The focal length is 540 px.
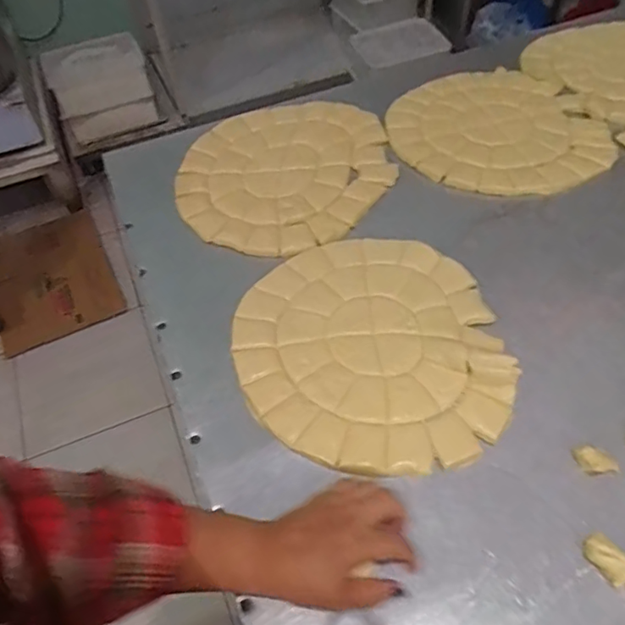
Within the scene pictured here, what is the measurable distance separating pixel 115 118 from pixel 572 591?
235.8 centimetres

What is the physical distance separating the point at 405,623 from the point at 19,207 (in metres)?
2.194

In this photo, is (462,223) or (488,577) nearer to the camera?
(488,577)

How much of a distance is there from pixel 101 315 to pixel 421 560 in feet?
5.106

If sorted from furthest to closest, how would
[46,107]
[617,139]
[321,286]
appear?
1. [46,107]
2. [617,139]
3. [321,286]

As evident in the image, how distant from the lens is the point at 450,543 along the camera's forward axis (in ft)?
1.578

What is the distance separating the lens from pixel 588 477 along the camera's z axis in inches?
20.21

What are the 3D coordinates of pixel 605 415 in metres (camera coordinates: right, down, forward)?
(0.297, 0.104, 0.551)

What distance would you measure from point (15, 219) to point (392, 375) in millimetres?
2092

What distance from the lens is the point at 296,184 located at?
0.801 metres

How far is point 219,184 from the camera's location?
0.794 metres

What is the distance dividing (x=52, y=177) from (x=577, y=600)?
2.173m

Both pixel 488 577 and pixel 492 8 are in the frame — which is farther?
pixel 492 8

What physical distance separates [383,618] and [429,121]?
704mm

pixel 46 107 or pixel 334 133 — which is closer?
pixel 334 133

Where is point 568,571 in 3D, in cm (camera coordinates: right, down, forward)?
(21.9, 22.1, 46.5)

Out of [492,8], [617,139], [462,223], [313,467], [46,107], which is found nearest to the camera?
[313,467]

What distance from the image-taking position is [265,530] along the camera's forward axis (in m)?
0.456

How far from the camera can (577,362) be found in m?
0.584

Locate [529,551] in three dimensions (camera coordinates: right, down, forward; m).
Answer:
(0.190, 0.210, 0.476)

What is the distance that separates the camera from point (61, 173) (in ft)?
6.819

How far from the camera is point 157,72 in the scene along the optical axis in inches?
94.05

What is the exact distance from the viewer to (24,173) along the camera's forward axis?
2060 millimetres
